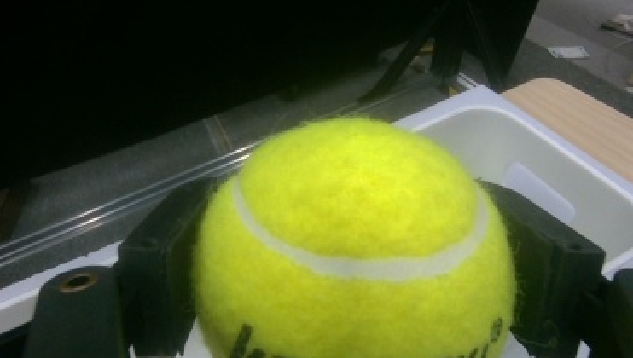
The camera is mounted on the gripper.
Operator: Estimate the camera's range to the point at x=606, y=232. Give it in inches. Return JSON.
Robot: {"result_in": 6.4}
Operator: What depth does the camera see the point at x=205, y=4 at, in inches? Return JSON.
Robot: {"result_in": 33.9}
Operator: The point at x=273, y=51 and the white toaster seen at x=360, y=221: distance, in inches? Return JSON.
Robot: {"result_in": null}
